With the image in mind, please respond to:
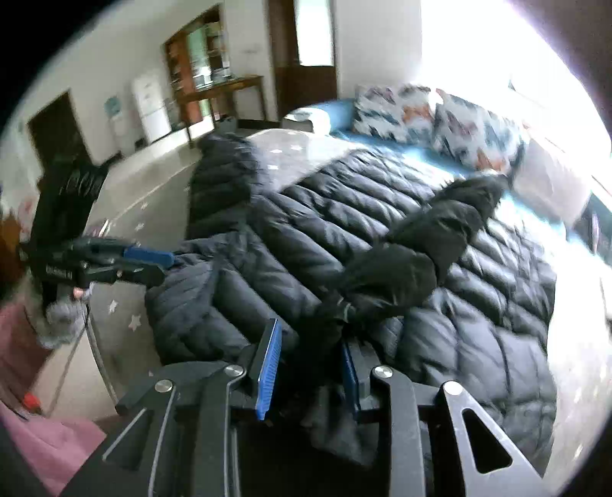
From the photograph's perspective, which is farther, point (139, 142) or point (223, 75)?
point (139, 142)

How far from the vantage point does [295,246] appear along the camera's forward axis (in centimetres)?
23.6

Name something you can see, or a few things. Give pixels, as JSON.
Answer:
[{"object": "sleeve", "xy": [413, 252]}]

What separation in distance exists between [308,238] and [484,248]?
8.76 inches

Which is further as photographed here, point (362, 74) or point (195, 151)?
point (195, 151)

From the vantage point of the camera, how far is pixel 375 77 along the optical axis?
142.6 cm

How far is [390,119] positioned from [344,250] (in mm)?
1697

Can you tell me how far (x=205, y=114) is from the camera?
2.633m

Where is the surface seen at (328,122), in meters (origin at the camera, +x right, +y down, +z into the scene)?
(0.143, -0.953, 1.398)

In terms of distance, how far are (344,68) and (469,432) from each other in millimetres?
2294

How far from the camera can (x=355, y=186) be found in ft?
1.023

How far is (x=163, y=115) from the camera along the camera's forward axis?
2469 millimetres

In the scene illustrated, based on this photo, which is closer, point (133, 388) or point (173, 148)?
point (133, 388)

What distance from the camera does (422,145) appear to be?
1.416 m

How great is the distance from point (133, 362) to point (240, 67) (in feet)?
9.720

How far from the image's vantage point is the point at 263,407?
0.209ft

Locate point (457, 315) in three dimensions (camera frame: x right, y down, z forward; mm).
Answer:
(138, 50, 181)

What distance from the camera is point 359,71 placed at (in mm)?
1462
